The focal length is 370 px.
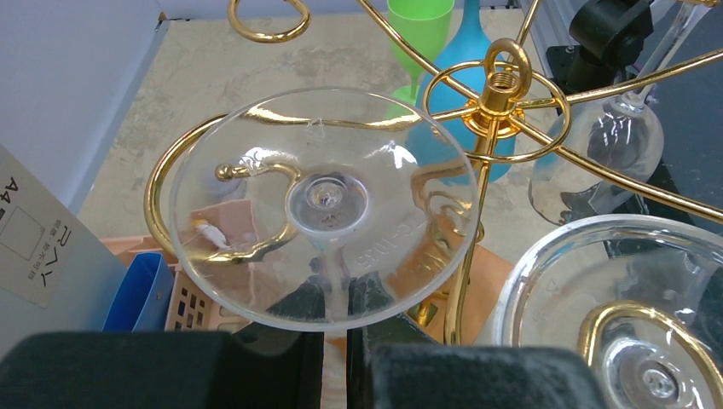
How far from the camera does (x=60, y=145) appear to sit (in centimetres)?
52.0

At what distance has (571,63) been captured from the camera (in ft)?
1.981

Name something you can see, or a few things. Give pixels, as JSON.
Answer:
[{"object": "clear wine glass", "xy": [324, 205]}, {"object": "gold wire rack", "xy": [499, 85]}]

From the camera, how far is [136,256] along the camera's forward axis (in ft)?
0.975

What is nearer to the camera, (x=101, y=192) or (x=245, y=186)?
(x=245, y=186)

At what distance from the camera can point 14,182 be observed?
0.624 ft

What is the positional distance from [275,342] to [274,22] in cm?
78.3

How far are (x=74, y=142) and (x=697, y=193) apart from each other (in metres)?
0.875

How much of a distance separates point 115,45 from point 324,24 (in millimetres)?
374

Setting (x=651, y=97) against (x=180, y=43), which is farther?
(x=180, y=43)

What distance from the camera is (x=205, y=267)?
69 mm

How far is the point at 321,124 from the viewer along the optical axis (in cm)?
9.2

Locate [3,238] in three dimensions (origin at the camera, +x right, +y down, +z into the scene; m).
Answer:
(-0.186, 0.015, 0.186)

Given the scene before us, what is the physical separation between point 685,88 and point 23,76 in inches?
37.24

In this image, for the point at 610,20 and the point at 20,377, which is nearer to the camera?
the point at 20,377

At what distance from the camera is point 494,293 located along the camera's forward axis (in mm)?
407

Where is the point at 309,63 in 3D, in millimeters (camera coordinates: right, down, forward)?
(-103, -258, 652)

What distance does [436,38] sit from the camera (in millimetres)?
454
